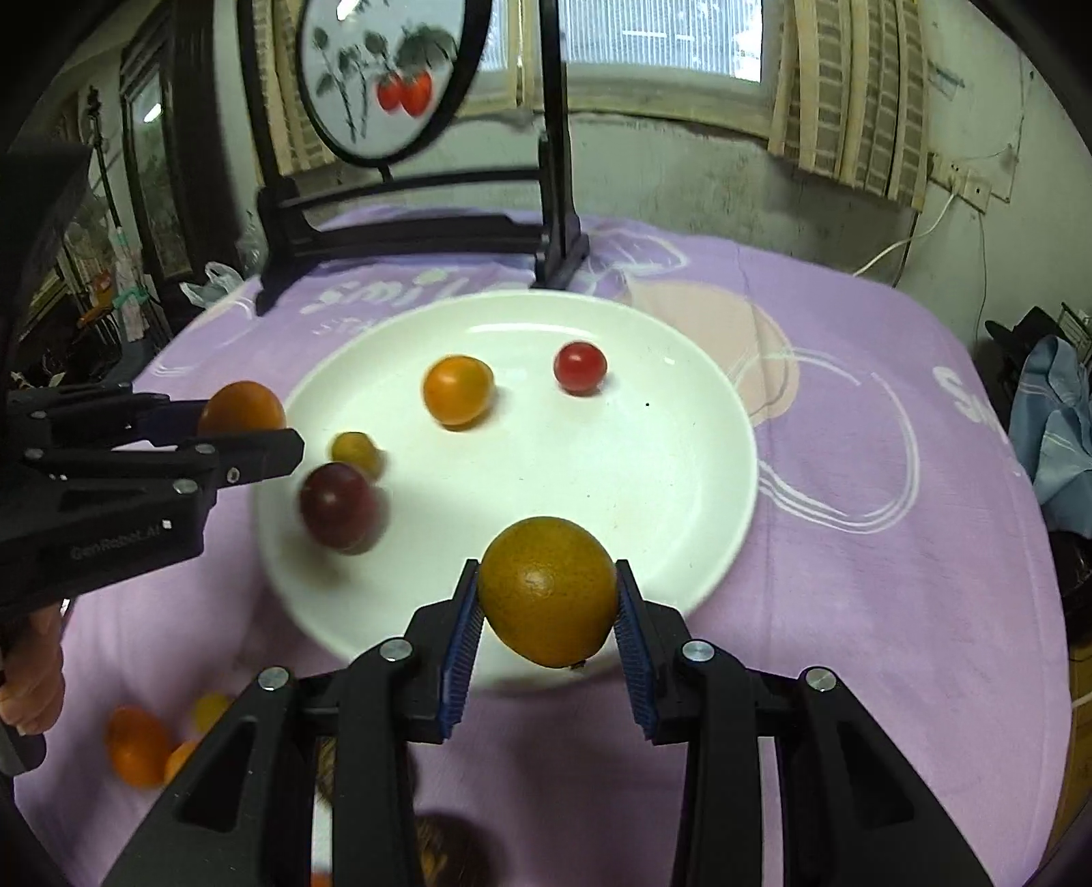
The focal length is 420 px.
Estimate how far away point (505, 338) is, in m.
0.28
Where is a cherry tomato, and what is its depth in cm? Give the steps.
Location: (578, 364)
Opposite edges: (561, 386), (598, 349)
Apparent span = sqrt((598 - 561)^2 + (386 - 349)^2) = 52 px
Actual span: about 3.0 cm
Depth = focal length * actual span / apparent span = 420 * 3.0 / 52 = 24.2 cm
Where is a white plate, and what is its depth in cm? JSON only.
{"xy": [650, 463], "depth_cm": 21.4}
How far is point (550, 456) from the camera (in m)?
0.22
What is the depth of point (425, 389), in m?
0.22
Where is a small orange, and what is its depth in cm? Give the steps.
Location: (456, 389)
Opposite edges: (432, 415), (484, 363)
Apparent span = sqrt((484 - 432)^2 + (415 - 363)^2) = 74 px
Actual span: about 3.9 cm
Depth = focal length * actual span / apparent span = 420 * 3.9 / 74 = 22.1 cm
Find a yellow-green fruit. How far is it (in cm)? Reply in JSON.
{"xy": [547, 595], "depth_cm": 9.8}
